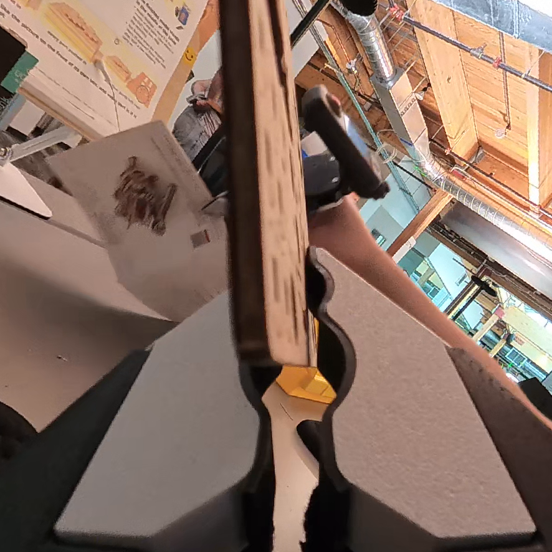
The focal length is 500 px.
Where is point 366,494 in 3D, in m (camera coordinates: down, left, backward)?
(0.030, -0.013, -0.067)

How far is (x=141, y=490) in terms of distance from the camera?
0.229ft

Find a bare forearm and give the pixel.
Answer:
(387, 283)

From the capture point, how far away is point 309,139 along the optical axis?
0.546 meters

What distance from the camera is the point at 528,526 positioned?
6.2 cm

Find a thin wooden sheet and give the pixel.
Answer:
(258, 25)

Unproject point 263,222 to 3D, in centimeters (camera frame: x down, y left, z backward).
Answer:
(-0.6, 0.1, -5.9)

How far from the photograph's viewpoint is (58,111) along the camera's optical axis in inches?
24.13

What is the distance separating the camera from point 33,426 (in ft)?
1.062

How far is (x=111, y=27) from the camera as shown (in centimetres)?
63.8

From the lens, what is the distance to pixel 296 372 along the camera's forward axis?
2.527ft

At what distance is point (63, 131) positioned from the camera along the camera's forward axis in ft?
2.218
